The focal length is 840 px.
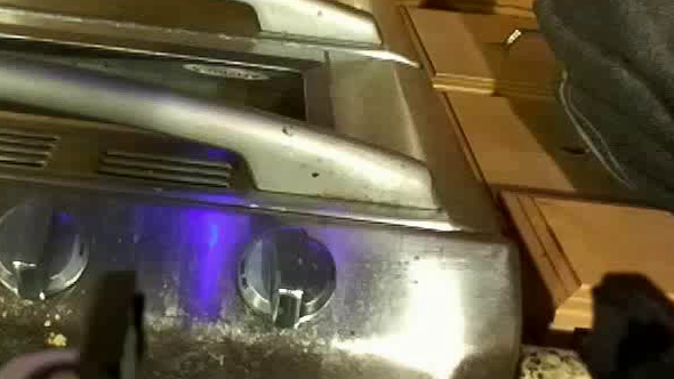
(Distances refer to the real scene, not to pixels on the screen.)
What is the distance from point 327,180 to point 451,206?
0.07 metres

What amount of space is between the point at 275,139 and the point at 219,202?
0.05m

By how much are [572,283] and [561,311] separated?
25 millimetres

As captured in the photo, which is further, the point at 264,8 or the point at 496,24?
the point at 496,24

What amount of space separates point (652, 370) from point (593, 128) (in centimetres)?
63.9

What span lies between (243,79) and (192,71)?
4.2cm

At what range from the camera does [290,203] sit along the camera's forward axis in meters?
0.46

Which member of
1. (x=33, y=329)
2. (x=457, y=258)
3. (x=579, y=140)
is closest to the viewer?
(x=33, y=329)

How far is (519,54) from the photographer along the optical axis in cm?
103.2

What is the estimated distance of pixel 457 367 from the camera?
1.440 feet

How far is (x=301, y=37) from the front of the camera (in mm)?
727

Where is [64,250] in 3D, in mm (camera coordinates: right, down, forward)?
(-134, 30, 398)

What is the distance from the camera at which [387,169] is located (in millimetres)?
478

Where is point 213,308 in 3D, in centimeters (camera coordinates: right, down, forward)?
(-6.2, 6.0, 41.2)

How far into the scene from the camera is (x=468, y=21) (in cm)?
113.7

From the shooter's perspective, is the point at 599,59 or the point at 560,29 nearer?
the point at 599,59

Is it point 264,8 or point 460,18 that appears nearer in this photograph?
point 264,8

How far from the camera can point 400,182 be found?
0.48 meters

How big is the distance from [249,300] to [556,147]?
1.526 ft

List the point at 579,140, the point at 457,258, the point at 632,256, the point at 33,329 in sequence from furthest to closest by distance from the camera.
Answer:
the point at 579,140
the point at 632,256
the point at 457,258
the point at 33,329

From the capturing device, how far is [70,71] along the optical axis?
0.49 m

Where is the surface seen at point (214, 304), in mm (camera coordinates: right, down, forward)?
(-61, 57, 413)

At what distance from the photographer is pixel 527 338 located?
1.646 feet
